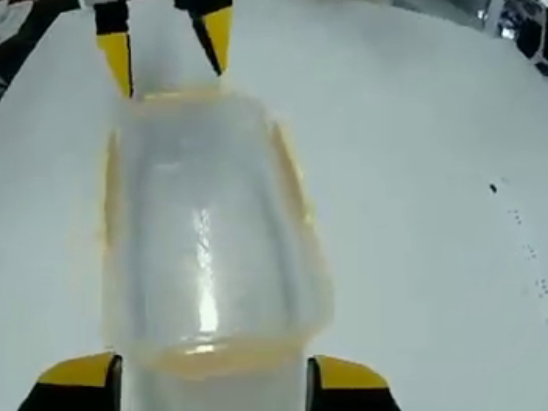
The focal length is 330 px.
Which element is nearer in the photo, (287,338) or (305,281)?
(287,338)

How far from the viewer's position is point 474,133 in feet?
1.176

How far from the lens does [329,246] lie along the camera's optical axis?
246 millimetres

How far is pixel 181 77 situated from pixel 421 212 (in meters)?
0.290

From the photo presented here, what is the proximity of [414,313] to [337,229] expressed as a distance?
9.1cm

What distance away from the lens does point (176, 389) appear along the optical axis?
174mm

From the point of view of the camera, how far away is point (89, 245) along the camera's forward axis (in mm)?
219

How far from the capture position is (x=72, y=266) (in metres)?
0.207

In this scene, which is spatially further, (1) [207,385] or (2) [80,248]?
(2) [80,248]

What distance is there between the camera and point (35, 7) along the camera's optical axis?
2.153ft

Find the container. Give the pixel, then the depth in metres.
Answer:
[206, 237], 0.237 metres

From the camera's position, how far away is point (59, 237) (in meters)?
0.218

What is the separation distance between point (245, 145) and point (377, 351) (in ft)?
0.667

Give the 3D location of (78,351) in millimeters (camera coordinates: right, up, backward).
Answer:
(-125, -100, -175)

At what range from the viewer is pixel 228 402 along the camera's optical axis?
0.175m

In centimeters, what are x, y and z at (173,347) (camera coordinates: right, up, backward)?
(-6.1, -9.2, -18.9)

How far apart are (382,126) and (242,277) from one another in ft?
0.728

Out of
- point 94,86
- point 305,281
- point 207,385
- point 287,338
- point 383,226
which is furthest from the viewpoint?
point 94,86
